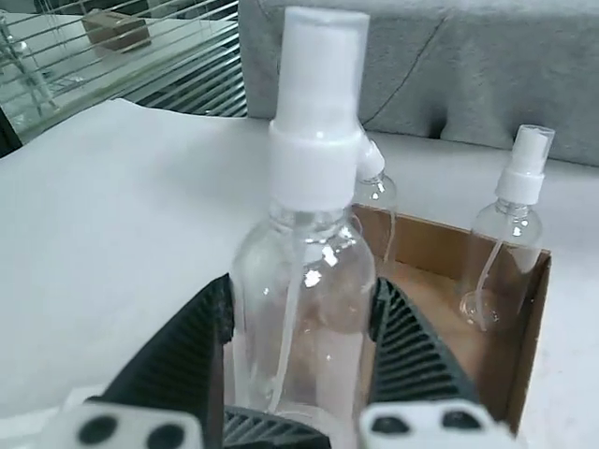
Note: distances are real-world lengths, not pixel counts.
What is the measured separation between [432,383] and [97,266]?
1.266 ft

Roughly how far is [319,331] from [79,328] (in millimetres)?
300

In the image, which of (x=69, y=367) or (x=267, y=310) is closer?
(x=267, y=310)

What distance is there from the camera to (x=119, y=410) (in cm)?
7.5

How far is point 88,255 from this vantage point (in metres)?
0.412

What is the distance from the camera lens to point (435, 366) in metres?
0.091

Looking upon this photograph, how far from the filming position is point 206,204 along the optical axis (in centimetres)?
46.1

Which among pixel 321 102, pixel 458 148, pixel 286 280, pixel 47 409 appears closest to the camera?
pixel 321 102

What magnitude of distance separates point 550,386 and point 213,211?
0.334 metres

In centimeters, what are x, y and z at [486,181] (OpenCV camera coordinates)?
(18.5, -4.6, 44.4)

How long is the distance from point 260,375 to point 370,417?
0.065 m

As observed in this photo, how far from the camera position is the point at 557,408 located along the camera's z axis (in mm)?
265

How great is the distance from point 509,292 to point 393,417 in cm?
25.2

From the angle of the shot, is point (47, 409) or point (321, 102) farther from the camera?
point (47, 409)

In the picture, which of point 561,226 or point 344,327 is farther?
point 561,226

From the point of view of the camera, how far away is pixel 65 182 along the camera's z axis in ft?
1.669

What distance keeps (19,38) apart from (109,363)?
548 millimetres

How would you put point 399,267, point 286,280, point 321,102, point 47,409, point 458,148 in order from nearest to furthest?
point 321,102 → point 286,280 → point 47,409 → point 399,267 → point 458,148

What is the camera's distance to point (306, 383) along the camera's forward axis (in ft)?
0.432

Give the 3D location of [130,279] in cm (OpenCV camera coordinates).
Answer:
(-16.3, 5.0, 38.5)

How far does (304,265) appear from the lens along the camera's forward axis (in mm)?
113

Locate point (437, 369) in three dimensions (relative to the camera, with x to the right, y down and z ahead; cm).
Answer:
(2.7, 3.1, 9.0)

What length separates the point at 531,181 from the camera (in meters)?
0.241
